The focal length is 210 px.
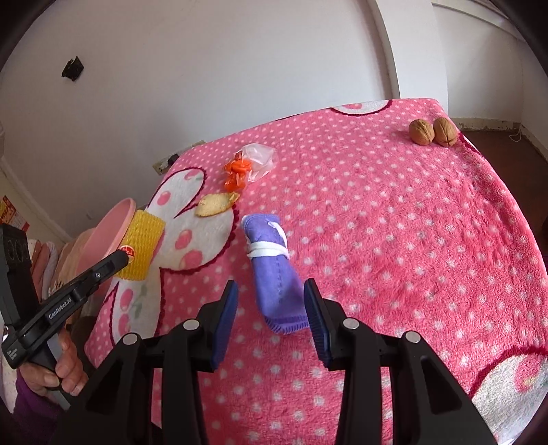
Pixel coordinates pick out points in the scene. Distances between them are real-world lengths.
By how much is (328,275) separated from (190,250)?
15.3 centimetres

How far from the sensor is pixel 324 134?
268mm

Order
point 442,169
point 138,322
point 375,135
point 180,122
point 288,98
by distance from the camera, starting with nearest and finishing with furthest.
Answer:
1. point 442,169
2. point 138,322
3. point 375,135
4. point 288,98
5. point 180,122

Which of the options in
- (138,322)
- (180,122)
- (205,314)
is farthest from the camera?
(180,122)

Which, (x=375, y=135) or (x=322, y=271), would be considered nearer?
(x=322, y=271)

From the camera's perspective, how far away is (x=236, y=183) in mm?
240

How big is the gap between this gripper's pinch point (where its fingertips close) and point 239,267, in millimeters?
62

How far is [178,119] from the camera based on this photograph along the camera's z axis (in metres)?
0.903

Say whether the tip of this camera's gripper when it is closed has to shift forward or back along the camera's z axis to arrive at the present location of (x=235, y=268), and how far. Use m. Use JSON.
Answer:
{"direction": "forward", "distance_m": 0.054}

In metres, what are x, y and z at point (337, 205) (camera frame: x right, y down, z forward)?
(0.060, -0.025, 0.186)

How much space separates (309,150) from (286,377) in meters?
0.248

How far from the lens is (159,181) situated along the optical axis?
4.065 ft

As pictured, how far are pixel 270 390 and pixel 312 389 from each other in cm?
2.7

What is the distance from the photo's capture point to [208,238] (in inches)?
8.84

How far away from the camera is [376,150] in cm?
21.2

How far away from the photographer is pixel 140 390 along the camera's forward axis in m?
0.046

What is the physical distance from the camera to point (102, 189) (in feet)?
4.261

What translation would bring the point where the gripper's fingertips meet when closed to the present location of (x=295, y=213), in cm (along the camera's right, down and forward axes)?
(2.0, -5.4, 7.0)

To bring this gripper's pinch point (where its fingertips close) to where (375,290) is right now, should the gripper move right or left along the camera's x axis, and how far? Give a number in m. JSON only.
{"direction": "right", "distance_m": 0.068}

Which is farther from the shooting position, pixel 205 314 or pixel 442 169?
pixel 442 169

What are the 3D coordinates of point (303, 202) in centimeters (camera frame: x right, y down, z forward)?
(3.0, -2.9, 20.4)

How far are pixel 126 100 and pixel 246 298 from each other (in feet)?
4.102

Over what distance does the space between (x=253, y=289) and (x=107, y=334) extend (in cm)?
21.1

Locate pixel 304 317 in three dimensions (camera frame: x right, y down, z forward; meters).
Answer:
(0.020, 0.051, 0.119)

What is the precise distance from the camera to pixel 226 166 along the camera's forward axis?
23.2 cm

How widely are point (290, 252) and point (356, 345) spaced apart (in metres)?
0.113

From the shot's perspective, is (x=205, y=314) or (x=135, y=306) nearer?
(x=205, y=314)
